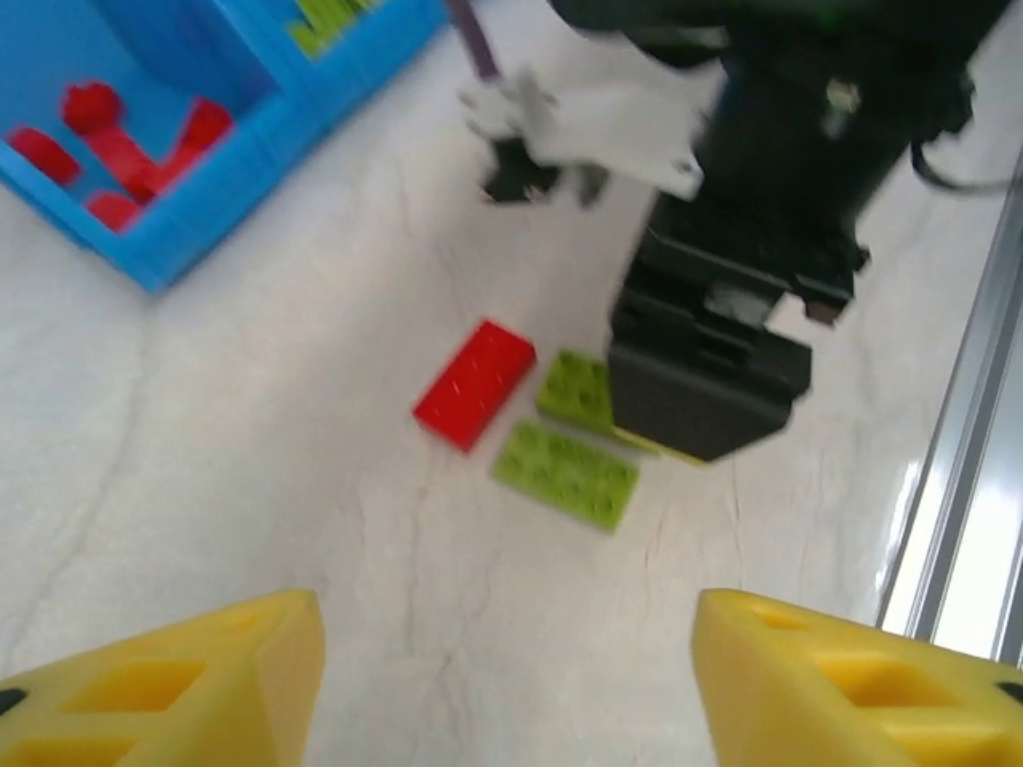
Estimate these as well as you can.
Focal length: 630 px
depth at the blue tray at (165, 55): 44cm.
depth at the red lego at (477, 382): 31cm.
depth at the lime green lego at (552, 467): 30cm.
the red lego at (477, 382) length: 6cm.
